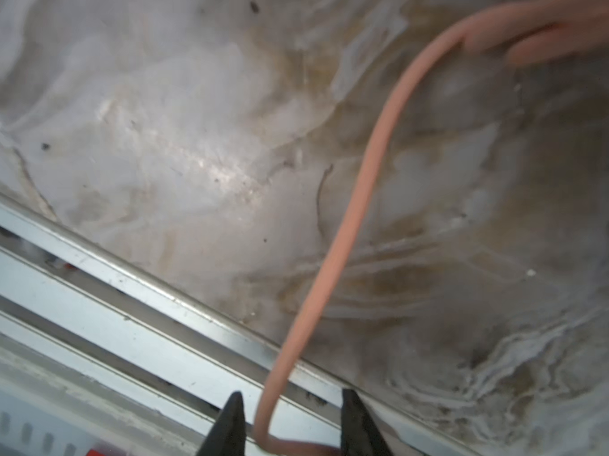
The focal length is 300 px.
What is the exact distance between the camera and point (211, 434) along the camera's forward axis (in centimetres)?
7.3

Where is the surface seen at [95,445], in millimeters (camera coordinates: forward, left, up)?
(133, 97, -94)

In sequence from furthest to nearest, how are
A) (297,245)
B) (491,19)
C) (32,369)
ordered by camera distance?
(32,369) → (297,245) → (491,19)

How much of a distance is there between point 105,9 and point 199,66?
27mm

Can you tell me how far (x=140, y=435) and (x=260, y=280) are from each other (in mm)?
95

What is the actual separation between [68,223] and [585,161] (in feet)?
0.500

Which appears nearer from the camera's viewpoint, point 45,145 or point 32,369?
point 45,145

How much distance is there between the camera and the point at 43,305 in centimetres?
11.2

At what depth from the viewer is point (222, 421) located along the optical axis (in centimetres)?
7.8

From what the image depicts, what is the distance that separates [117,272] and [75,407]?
7.2cm

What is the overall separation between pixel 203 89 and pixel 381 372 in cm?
10.3

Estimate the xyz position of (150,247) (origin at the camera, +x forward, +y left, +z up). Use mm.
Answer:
(99, 52, -6)

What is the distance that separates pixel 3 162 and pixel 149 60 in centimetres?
6.1

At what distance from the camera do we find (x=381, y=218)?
0.089 metres

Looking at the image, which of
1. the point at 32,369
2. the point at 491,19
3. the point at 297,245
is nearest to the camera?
the point at 491,19

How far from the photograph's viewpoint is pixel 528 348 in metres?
0.099

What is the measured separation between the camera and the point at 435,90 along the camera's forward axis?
0.077 m

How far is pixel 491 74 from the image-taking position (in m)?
0.075

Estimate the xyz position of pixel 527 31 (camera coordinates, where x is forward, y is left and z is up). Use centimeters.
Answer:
(7.1, -5.0, 4.1)

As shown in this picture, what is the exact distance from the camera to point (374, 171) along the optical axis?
0.277ft

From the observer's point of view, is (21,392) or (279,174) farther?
(21,392)

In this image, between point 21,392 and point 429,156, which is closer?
point 429,156

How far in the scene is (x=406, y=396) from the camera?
110 millimetres
